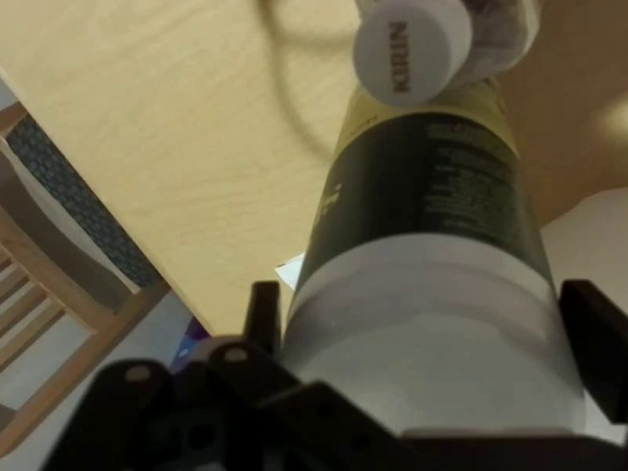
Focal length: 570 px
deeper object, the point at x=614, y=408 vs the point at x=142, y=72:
the point at x=142, y=72
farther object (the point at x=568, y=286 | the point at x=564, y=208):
the point at x=564, y=208
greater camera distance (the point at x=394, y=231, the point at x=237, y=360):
the point at x=394, y=231
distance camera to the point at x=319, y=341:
134 mm
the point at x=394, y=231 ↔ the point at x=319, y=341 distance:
35 mm
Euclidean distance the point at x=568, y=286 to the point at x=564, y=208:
273 mm
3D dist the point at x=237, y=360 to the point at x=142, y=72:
408 mm
